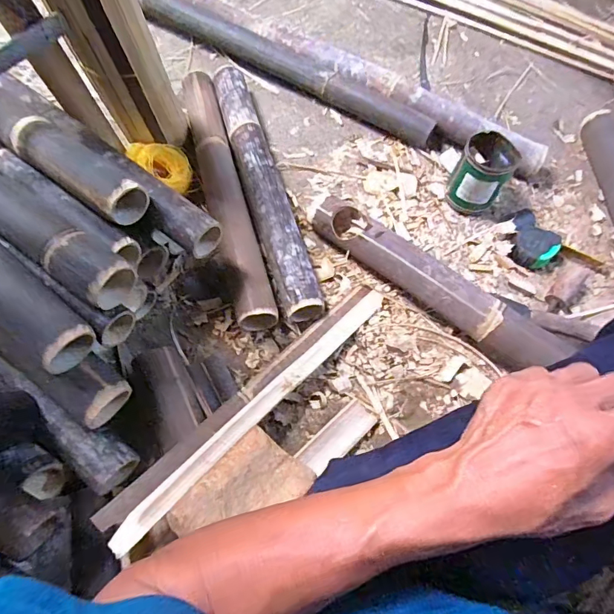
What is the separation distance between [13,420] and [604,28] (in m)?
1.47

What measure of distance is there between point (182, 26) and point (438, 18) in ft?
2.02

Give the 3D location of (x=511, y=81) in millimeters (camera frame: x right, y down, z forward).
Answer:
(478, -528, 1037)

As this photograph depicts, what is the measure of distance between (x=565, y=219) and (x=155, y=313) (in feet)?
2.67

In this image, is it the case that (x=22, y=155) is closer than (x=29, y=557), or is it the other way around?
(x=29, y=557)

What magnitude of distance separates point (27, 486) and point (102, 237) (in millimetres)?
315

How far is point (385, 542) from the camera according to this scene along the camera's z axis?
0.26 meters

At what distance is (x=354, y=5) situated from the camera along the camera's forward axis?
1.11 m

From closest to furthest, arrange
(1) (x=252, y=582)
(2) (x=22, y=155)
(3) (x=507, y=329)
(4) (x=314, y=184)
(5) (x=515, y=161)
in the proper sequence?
(1) (x=252, y=582), (2) (x=22, y=155), (3) (x=507, y=329), (5) (x=515, y=161), (4) (x=314, y=184)

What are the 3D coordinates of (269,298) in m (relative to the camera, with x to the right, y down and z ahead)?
(-0.061, -0.013, 0.728)

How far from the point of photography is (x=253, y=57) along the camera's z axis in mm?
965

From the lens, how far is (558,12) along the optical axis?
109.0cm

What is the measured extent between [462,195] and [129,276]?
1.992 ft

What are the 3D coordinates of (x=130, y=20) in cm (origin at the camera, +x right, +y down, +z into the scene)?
(-24.7, -40.0, 62.0)

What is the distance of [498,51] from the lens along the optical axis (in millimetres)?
1069

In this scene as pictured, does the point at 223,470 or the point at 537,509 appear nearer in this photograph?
the point at 537,509

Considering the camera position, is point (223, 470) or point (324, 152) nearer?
point (223, 470)

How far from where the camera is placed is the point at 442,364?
2.447 feet

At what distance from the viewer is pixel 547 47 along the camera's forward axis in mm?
1066

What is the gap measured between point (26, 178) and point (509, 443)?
0.68 metres

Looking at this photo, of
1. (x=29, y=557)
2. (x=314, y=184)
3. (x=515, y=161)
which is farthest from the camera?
(x=314, y=184)

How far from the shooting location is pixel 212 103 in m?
0.90

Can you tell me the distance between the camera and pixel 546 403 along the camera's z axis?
0.866 ft
